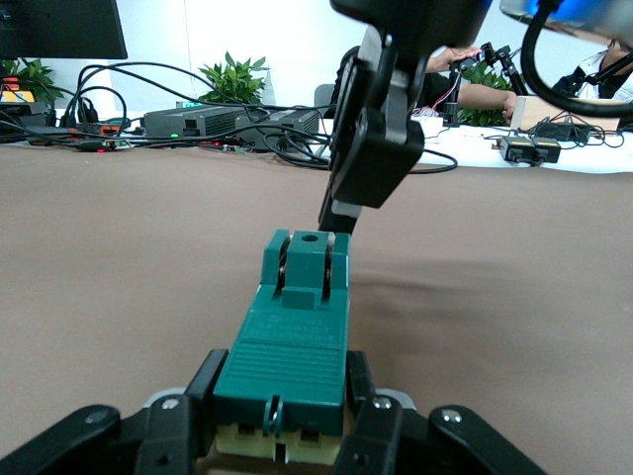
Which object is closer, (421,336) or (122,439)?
(122,439)

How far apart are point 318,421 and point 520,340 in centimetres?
13.2

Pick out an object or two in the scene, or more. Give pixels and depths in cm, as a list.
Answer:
- switch (293, 337): 15.0 cm

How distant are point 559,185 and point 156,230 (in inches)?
19.31

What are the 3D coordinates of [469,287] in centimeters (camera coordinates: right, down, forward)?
(9.8, 3.0, 25.0)

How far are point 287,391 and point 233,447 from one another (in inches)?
1.15

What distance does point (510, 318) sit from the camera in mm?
219

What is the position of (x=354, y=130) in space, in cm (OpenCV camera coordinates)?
(1.7, -5.5, 19.0)

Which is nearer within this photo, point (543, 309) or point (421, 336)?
point (421, 336)

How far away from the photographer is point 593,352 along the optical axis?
192 mm

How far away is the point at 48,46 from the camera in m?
0.741

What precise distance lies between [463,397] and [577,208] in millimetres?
347

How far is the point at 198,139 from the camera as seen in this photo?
63.3 centimetres

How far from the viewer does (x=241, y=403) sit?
12.3cm

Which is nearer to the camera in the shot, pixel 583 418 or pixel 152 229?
pixel 583 418

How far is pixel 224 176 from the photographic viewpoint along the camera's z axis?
1.628 feet

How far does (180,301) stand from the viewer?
0.227 m

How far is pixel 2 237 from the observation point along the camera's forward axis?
0.999ft
